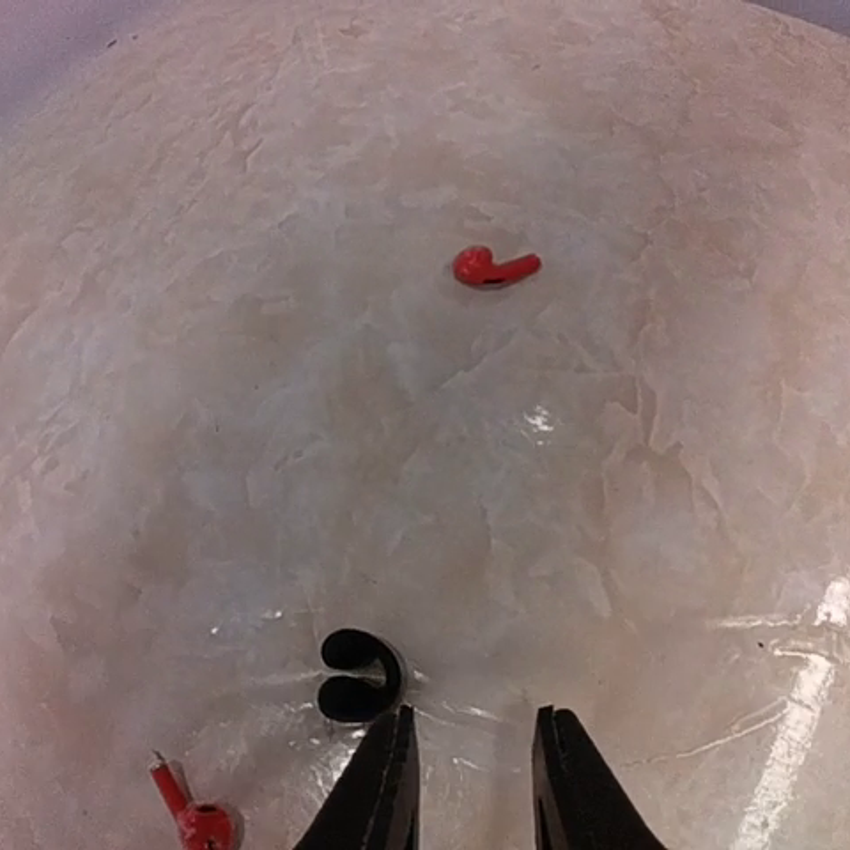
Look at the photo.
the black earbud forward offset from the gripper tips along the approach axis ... 48 mm
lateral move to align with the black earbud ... Left 29 mm
